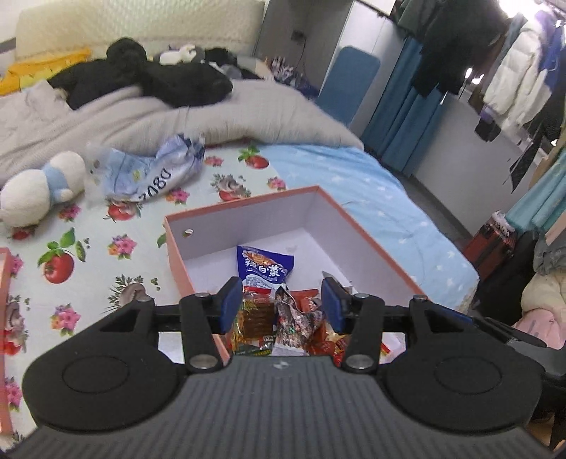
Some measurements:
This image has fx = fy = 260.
Input: Determine whether the grey duvet at pixel (142, 117) or the crumpled plastic bag at pixel (152, 170) is closer to the camera. Answer in a sentence.
Output: The crumpled plastic bag is closest.
Input: Estimate depth: the blue snack packet at pixel (264, 265). Tell me briefly.
Output: Around 44.8 cm.
Input: Tell me: pixel (87, 114) or the orange-pink box at pixel (244, 207), which is nearer the camera? Answer in a sentence.
Output: The orange-pink box at pixel (244, 207) sits closer.
Input: Is pixel (502, 145) further away from the camera than pixel (254, 83)? (yes/no)
Output: yes
Input: Determine whether pixel (452, 48) is positioned at a distance of less than 200 cm from the camera. (yes/no)
Output: yes
Input: More than 30 cm between the camera and pixel (354, 232)? (yes/no)
Output: yes
Input: Pixel (447, 180) — depth? Tell me briefly.
Output: Roughly 192.7 cm.
